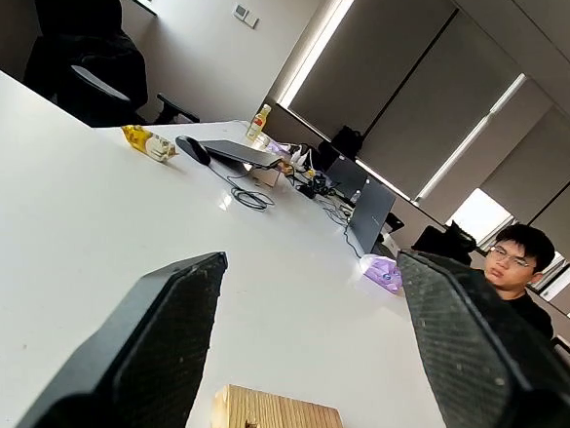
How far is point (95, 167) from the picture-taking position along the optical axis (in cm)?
49.0

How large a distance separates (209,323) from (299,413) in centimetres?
25.0

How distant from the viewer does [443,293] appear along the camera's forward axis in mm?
67

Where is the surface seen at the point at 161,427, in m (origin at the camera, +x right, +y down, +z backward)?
(-0.025, 0.044, -0.059)

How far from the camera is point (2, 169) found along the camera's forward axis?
1.203ft

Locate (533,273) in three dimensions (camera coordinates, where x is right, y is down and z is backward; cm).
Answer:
(89.4, 21.3, -100.0)

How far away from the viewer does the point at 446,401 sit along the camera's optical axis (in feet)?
0.208

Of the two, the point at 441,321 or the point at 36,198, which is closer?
the point at 441,321

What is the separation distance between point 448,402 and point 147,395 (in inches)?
2.55

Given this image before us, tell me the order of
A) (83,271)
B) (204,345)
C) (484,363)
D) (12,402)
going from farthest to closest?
1. (83,271)
2. (12,402)
3. (204,345)
4. (484,363)

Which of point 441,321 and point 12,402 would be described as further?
point 12,402

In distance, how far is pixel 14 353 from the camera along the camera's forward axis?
0.700ft

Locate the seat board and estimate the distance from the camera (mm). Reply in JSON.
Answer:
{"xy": [273, 425], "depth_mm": 248}

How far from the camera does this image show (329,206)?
1410mm

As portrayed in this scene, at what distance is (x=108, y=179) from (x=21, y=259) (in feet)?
0.735

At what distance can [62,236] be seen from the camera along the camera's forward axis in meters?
0.333

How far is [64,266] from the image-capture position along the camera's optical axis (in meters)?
0.301

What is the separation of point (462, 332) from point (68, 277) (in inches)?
13.36
